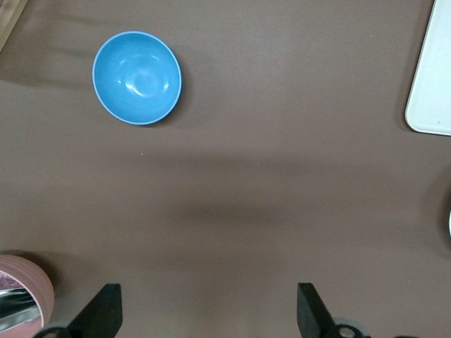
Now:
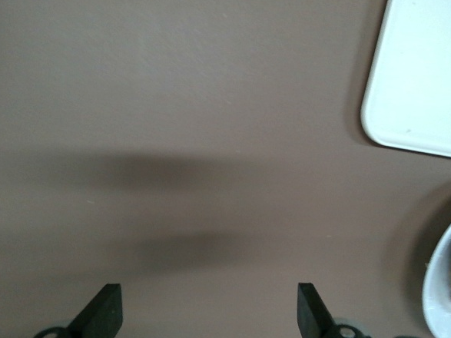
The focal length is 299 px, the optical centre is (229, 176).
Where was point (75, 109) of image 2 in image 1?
[254, 118]
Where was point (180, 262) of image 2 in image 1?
[298, 194]
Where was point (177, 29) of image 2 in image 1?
[302, 77]
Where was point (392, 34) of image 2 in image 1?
[424, 66]
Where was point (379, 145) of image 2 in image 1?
[417, 131]
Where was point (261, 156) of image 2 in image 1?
[344, 138]
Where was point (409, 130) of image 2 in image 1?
[438, 121]
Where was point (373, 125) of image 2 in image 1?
[413, 119]
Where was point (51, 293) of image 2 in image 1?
[237, 205]
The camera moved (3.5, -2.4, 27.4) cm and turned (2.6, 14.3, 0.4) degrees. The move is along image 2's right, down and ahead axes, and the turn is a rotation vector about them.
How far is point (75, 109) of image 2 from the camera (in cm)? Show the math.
Match in image 1: (254, 118)
Lens distortion: small
Without the rotation = (254, 118) rotated by (-2.6, -14.3, -0.4) degrees = (179, 132)
Parallax in x = 179 - 75 = 104 px
Pixels from centre = 179 - 229 = -50 px
Depth = (focal length * move right - pixels from centre * move ahead) / parallax = (299 * 3.5 - (-50) * 27.4) / 104 = (1046.5 - (-1370)) / 104 = 2416.5 / 104 = 23.2 cm
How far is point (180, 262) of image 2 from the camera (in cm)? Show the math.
Match in image 1: (298, 194)
Lens distortion: small
Without the rotation = (298, 194) rotated by (-2.6, -14.3, -0.4) degrees = (222, 207)
Parallax in y = 207 - 262 = -55 px
Pixels from centre = 207 - 176 = 31 px
Depth = (focal length * move down - pixels from centre * move ahead) / parallax = (299 * (-2.4) - 31 * 27.4) / (-55) = (-717.6 - 849.4) / (-55) = -1567 / (-55) = 28.5 cm
